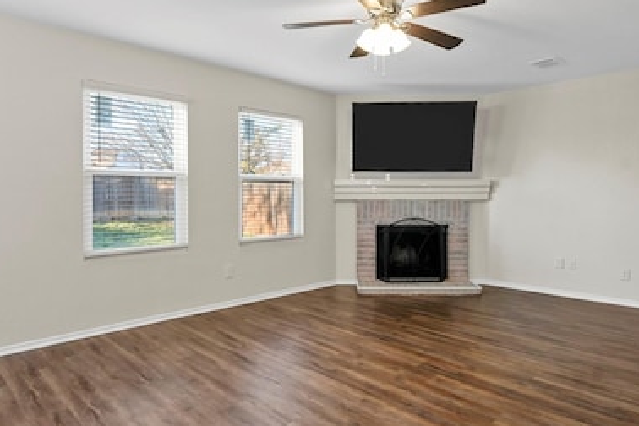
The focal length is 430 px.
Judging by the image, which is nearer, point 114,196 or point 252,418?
point 252,418

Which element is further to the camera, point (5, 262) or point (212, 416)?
point (5, 262)

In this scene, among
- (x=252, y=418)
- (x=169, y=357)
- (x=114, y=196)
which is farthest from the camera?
(x=114, y=196)

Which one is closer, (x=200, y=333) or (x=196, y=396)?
(x=196, y=396)

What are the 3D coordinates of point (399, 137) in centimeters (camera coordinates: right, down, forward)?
(104, -97, 536)

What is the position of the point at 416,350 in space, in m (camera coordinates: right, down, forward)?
(0.75, 1.04, 3.26)

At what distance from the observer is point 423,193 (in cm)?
550

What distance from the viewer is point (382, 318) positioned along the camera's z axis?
163 inches

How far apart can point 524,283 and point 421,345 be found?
8.80 ft

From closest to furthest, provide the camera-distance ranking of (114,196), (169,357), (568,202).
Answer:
(169,357) → (114,196) → (568,202)

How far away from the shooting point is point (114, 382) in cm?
280

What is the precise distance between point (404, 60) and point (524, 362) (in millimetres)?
2898

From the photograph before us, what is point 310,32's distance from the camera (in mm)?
3450

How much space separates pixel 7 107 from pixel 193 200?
1.67 metres

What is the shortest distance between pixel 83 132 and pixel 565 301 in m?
5.16

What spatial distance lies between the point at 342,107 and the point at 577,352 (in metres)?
3.89

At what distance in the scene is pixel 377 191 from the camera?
18.2ft

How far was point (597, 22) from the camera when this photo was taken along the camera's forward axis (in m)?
3.12

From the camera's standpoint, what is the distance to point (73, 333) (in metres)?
3.62

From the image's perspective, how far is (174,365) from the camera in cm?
305

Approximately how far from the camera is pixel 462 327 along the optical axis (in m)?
3.84

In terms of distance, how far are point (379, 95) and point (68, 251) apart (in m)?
3.96

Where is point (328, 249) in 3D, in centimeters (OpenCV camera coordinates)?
(14, 47, 570)
